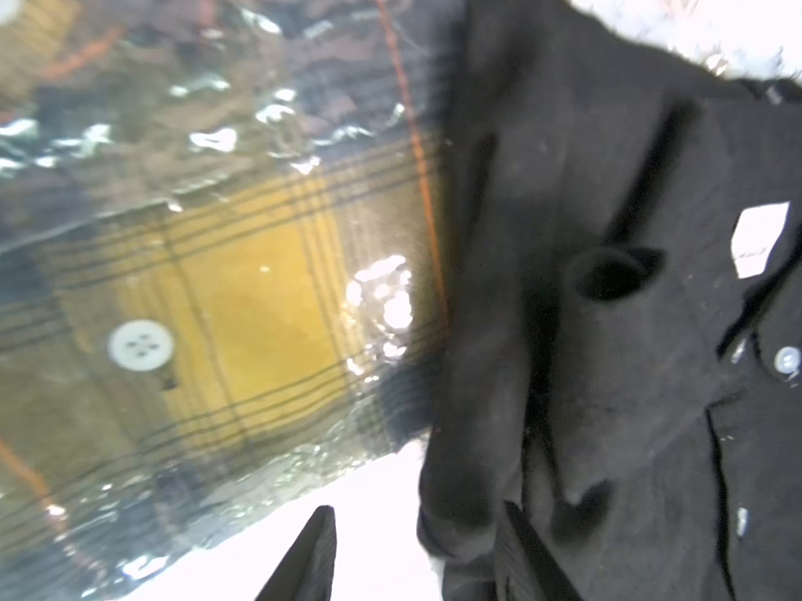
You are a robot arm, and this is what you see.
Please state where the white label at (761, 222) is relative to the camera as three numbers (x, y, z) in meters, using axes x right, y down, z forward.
(0.126, -0.026, 0.140)
